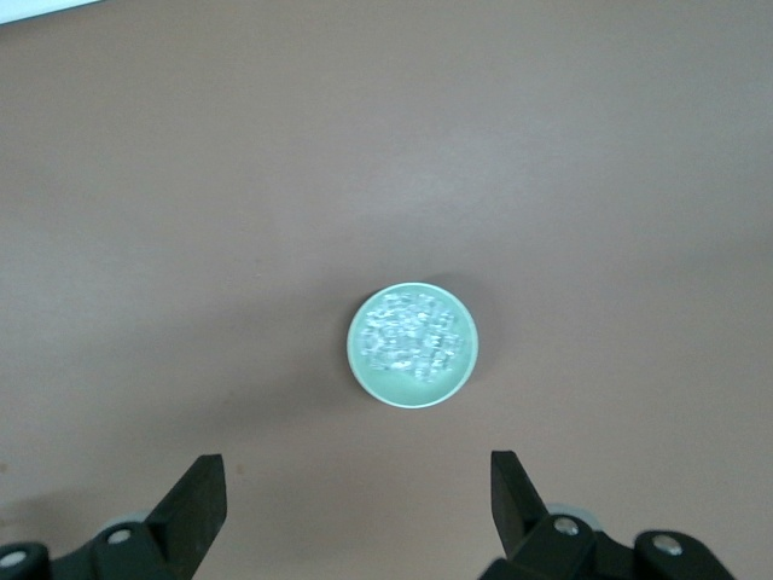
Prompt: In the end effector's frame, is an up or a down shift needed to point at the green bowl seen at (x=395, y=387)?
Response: down

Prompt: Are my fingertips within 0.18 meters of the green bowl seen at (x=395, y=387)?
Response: nope

